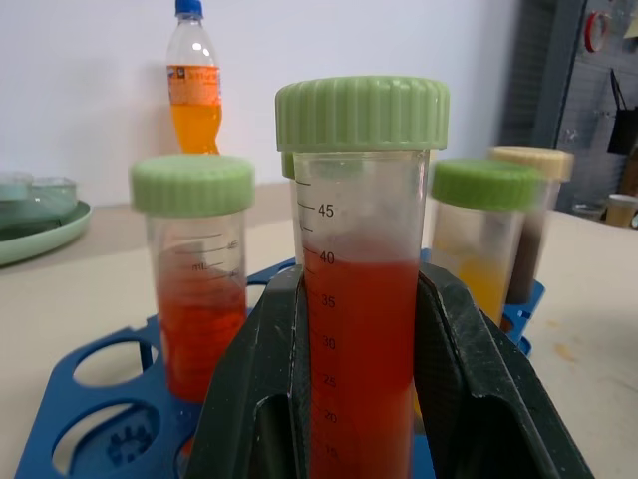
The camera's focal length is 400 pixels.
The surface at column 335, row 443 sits 8.8 cm from the camera.
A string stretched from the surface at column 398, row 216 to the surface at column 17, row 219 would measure 37.7 cm.
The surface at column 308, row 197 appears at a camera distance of 7.8 cm.
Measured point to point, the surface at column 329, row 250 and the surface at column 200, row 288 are 7.0 cm apart.
